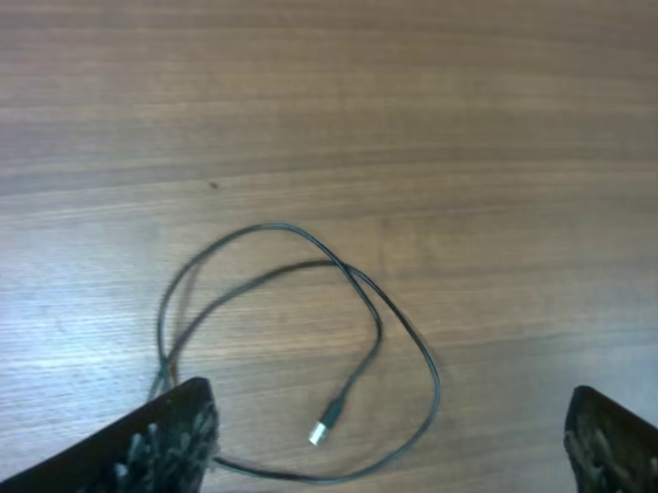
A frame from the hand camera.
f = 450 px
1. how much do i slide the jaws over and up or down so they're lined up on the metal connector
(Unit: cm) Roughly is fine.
5 centimeters to the left and 17 centimeters down
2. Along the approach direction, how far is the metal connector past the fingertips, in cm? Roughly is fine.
Approx. 14 centimeters
